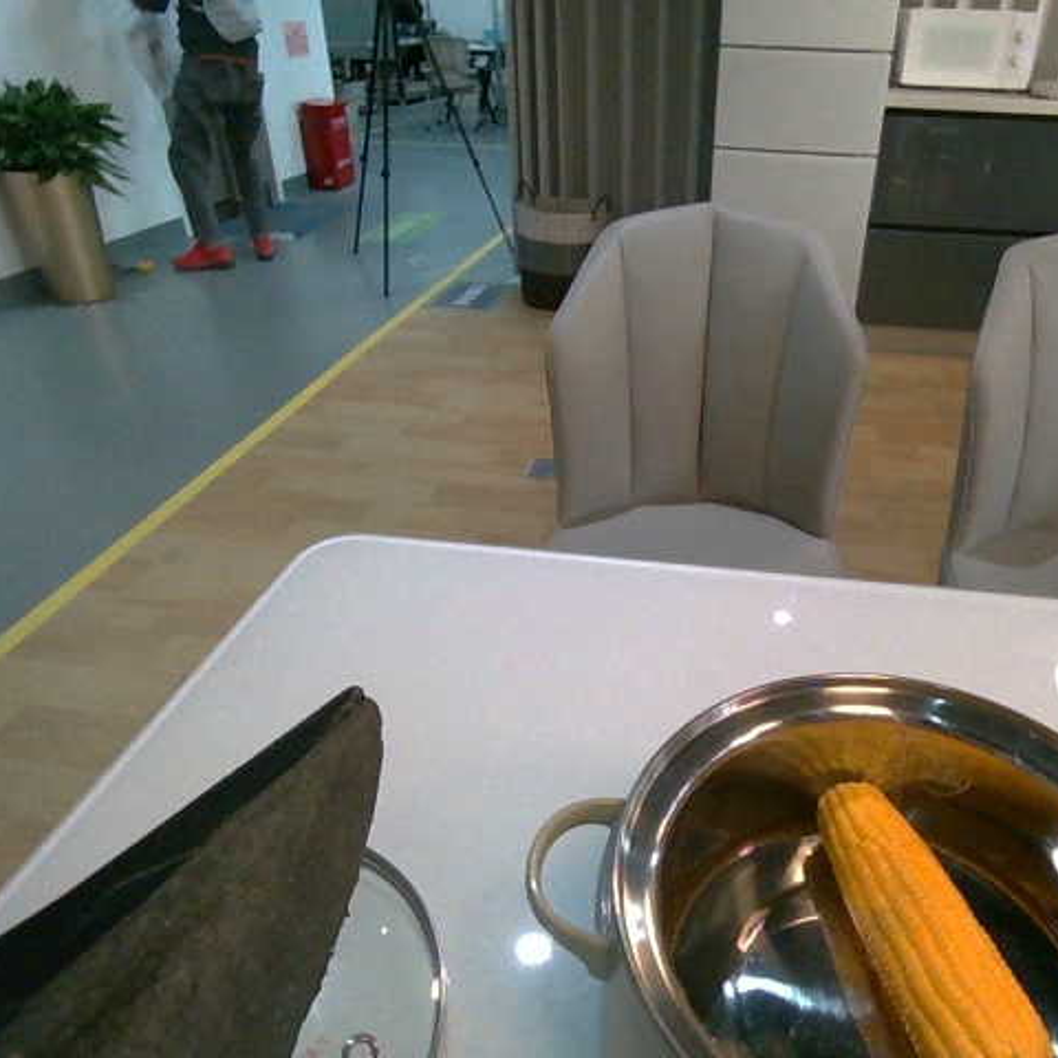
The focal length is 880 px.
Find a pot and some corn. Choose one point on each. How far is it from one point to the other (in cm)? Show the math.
Pot: pixel (726, 948), depth ≈ 41.8 cm
Corn: pixel (951, 986), depth ≈ 34.9 cm
Difference across the image ≈ 8.6 cm
Depth difference = 41.8 − 34.9 = 6.9 cm
Distance = √(difference across the image² + depth difference²) = √(8.6² + 6.9²) = 11.0 cm
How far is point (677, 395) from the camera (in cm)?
142.0
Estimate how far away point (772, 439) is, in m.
1.415
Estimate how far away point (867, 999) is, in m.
0.407
